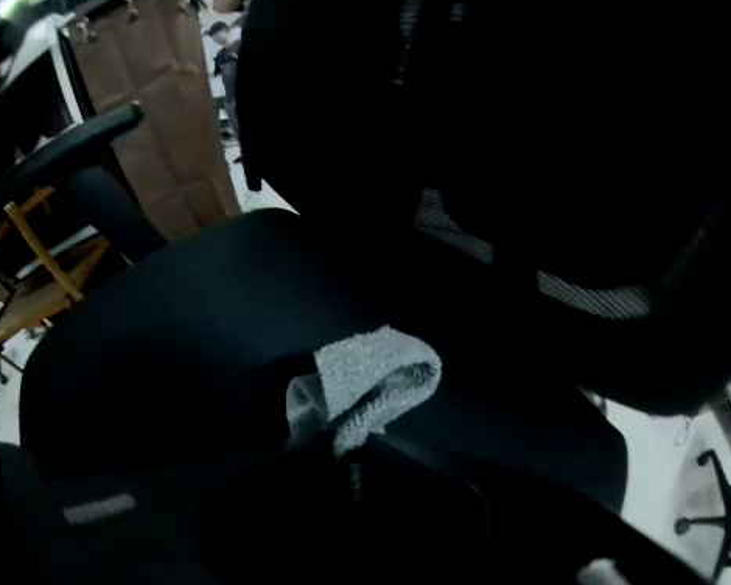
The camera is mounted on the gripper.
The camera sees the cloth near column 366, row 381 at a depth of 98 mm.
The camera is separated from the spot at column 193, row 122 by 486 mm.
Looking through the camera, the spot at column 198, row 147 is about 534 mm away.
Ranking the spot at column 216, row 187 and the spot at column 389, row 450 by depth, the farther comes out as the spot at column 216, row 187.
A string stretched from the cloth near column 366, row 381 to the spot at column 198, row 147 would measure 794 mm.
From the spot at column 202, row 240 to the spot at column 181, row 237 it is 604 mm.
In camera coordinates, the spot at column 380, row 447 has a depth of 80 mm.
Along the camera's viewing axis, the spot at column 202, row 240 is 238 mm out.
